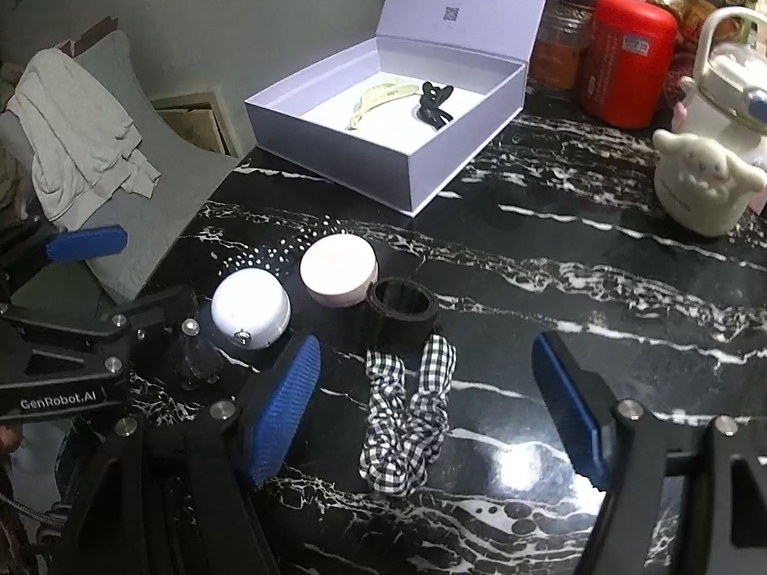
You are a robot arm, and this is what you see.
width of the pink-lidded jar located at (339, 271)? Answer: 5.0 cm.
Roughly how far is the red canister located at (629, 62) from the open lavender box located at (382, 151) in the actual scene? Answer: 29.2 cm.
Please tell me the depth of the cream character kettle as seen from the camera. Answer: 19.5 cm.
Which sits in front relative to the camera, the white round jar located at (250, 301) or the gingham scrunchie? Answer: The gingham scrunchie.
